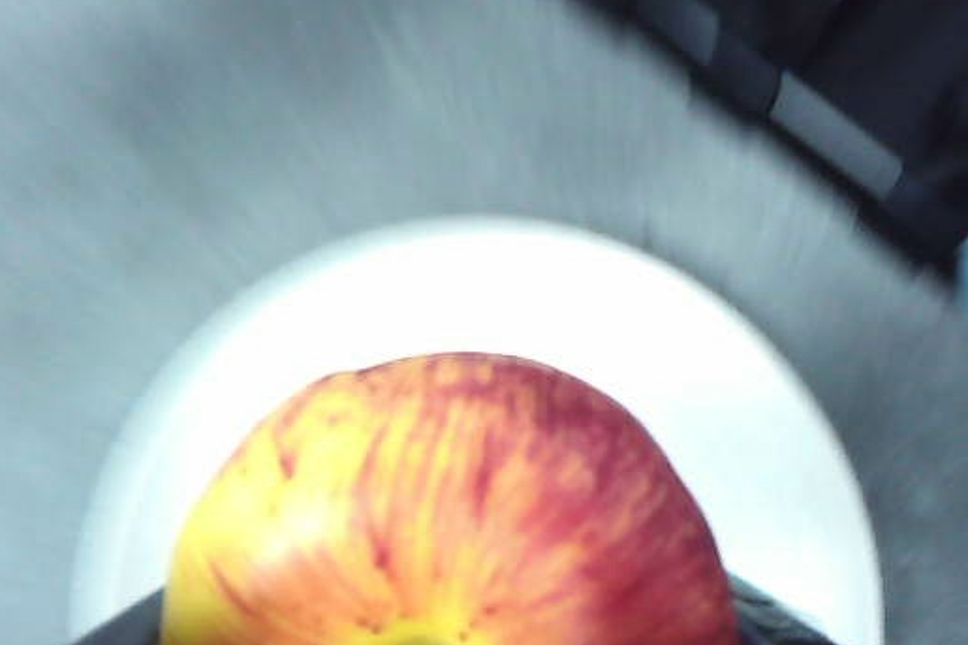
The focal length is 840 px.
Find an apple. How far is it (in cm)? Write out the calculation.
Location: (452, 610)
Edges: (164, 608), (732, 608)
Size in the image = 732 - 164 = 568 px
Real size ≈ 6.8 cm
Distance = focal length × real size / size in the image = 840 × 6.8 / 568 = 10.1 cm
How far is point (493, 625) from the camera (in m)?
0.092
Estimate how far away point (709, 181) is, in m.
0.268
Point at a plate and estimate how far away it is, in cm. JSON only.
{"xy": [780, 450], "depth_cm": 23.0}
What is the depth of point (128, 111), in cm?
29.7
